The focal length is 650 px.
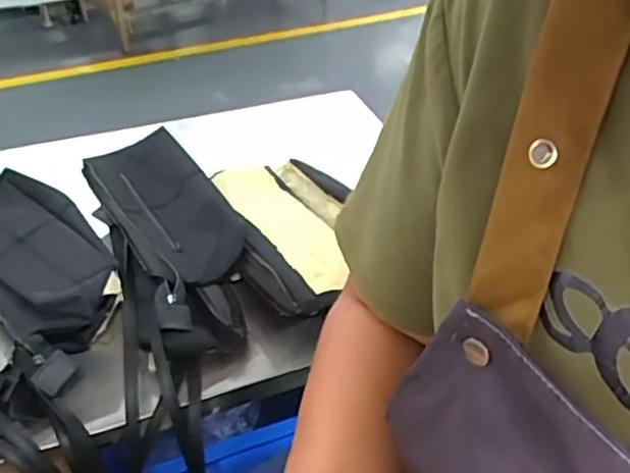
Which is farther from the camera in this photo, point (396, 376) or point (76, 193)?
point (76, 193)

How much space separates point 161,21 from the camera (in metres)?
2.57

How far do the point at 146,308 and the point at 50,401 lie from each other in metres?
0.12

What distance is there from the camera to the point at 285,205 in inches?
30.34

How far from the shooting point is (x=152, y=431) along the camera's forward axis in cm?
61.9

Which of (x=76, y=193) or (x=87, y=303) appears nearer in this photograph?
(x=87, y=303)

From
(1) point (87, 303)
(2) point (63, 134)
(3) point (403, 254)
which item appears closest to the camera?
(3) point (403, 254)

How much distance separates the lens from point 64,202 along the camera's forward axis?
0.72 meters

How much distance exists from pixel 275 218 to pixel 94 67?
183.3cm

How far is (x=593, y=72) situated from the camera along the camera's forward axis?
8.94 inches

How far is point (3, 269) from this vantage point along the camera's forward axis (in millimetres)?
664

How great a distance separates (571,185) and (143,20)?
2.52 meters

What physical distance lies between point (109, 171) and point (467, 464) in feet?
2.06

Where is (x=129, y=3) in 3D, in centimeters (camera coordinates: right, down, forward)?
(-75.5, -95.1, 266.2)

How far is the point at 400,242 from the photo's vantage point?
346 mm

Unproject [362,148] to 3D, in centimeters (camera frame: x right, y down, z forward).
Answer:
(7.9, -14.7, 108.9)

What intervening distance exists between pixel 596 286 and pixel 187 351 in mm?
476

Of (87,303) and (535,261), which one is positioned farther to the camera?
(87,303)

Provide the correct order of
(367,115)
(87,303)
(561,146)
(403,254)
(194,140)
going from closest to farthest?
(561,146)
(403,254)
(87,303)
(194,140)
(367,115)

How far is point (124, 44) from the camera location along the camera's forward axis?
8.220 feet

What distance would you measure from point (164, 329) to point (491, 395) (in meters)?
0.43

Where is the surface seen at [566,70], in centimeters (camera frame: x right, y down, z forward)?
(8.9, -5.9, 23.2)

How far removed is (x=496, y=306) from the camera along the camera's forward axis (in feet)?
0.83
